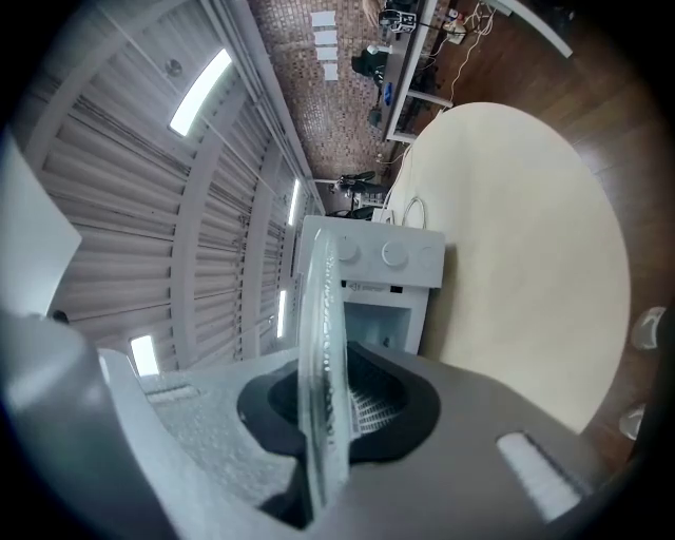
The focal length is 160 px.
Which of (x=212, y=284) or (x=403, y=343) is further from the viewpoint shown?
(x=212, y=284)

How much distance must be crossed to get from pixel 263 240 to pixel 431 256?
10.460ft

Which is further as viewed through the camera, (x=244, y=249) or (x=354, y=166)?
(x=354, y=166)

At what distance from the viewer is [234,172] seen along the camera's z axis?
214.5cm

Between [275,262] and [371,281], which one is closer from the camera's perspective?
[371,281]

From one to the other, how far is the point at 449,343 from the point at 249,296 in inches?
133.00

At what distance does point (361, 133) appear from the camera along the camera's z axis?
274.1cm

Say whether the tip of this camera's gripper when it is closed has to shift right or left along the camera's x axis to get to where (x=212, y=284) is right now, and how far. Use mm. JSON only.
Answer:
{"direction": "left", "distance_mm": 1999}

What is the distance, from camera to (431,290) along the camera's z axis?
29.7 centimetres

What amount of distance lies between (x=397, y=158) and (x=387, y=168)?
759 mm

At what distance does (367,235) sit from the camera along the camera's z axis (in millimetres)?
235

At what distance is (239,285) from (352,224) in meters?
3.267

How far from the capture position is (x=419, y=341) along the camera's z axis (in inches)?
10.61

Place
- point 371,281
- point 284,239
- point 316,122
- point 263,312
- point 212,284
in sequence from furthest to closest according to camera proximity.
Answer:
point 284,239 → point 263,312 → point 316,122 → point 212,284 → point 371,281

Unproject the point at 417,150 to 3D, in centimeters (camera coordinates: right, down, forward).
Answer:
(23.8, -36.8, 41.0)

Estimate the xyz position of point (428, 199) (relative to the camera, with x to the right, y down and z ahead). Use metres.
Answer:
(0.214, -0.164, 0.347)

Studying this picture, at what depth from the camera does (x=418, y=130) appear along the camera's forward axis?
5.948 ft

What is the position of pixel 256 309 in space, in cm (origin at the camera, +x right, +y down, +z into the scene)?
(-171.1, 87.3, 291.1)

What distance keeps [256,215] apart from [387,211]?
2.980 metres

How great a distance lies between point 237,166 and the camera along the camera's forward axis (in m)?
2.171

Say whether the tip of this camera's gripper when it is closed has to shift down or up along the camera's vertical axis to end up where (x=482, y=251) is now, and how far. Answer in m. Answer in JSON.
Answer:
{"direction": "up", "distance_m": 0.073}

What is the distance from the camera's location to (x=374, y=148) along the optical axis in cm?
312.4

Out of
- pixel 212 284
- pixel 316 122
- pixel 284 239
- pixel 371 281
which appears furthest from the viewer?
pixel 284 239

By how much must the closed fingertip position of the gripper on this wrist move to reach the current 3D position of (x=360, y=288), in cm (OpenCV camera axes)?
(3.7, -1.7, 14.8)

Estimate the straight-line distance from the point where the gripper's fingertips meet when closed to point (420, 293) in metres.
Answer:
0.208

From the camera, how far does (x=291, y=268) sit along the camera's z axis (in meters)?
4.919

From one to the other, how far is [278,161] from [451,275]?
381.8cm
